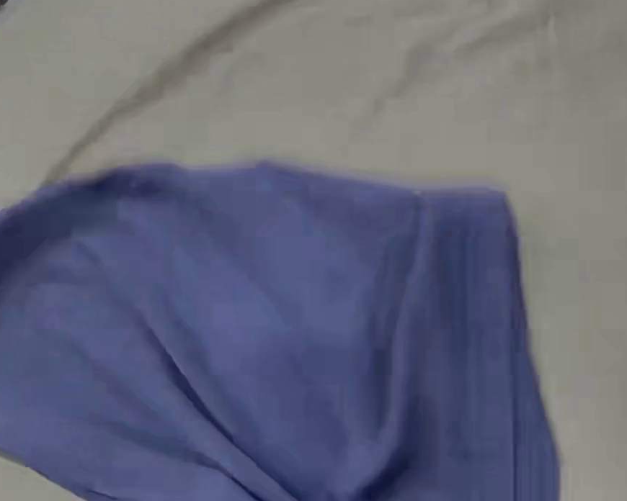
Operator: please estimate depth for the point at (526,196)
Tell me briefly.
Robot: 0.178 meters, roughly.
Operator: Depth to the point at (189,258), please. Tell me briefly.
Robot: Somewhere near 0.213 meters.
Operator: Compute the norm of the vector from the point at (189,258) to the point at (457,273). Tell me briefly.
Robot: Close to 0.134 meters.
Operator: Find out if the point at (313,98) is farther than 0.36 meters from the camera
Robot: no
Operator: how far between the point at (143,185) and the point at (321,401)
Tell me briefly.
Robot: 0.173 meters
Operator: How far is the point at (526,196) located from the point at (339,259)? Tell me briefly.
Robot: That's roughly 0.094 meters.
Operator: is the point at (143,185) closer than 0.2 meters to the camera
Robot: no
